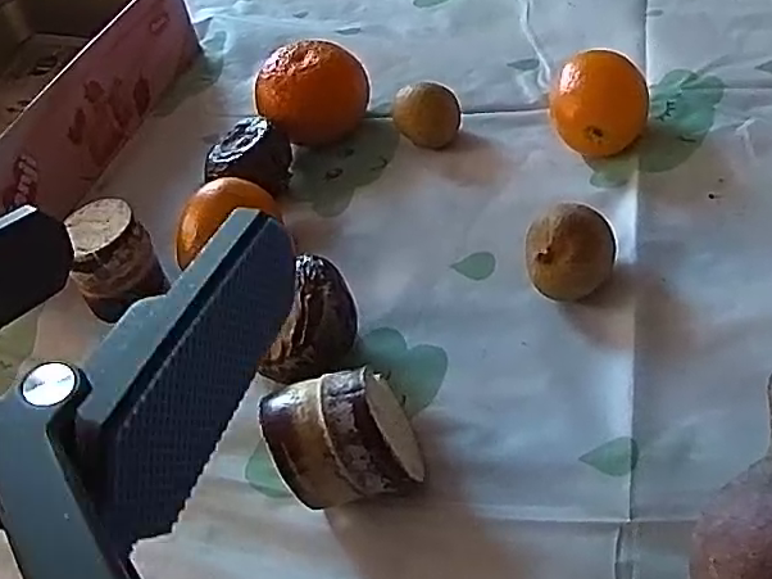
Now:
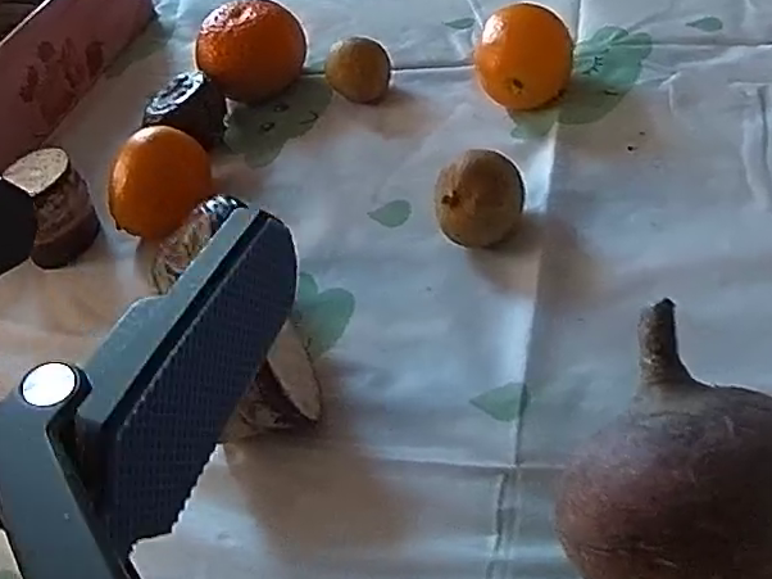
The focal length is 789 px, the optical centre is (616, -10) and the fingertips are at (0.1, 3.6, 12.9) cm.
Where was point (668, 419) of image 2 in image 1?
out of view
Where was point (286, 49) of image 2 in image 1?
[350, 93]
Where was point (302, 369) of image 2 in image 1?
[401, 427]
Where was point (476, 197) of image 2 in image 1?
[571, 253]
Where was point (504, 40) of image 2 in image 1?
[582, 89]
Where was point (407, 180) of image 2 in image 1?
[489, 231]
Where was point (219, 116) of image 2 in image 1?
[284, 162]
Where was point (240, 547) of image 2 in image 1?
out of view
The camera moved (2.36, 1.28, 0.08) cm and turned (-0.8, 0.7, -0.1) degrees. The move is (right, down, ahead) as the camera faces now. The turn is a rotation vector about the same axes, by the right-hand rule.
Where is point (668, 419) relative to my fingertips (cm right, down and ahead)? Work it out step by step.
In image 1: out of view, so can't triangulate
Depth by eye ≈ 11.9 cm
Right of the camera ≈ 0.9 cm
Down from the camera ≈ 7.2 cm
Offset = (right, down, depth) − fingertips = (0.9, 7.2, 11.9) − (0.1, 3.6, 12.9) = (0.8, 3.6, -1.0) cm
If I closed now, would that point be between the fingertips? no
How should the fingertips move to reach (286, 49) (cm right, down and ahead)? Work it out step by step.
In image 1: (350, 93)
Lens distortion: too large to triangulate
Depth by eye ≈ 29.4 cm
Right of the camera ≈ -13.1 cm
Down from the camera ≈ 2.4 cm
Offset = (right, down, depth) − fingertips = (-13.1, 2.4, 29.4) − (0.1, 3.6, 12.9) = (-13.2, -1.2, 16.5) cm
If I closed now, would that point be between the fingertips? no
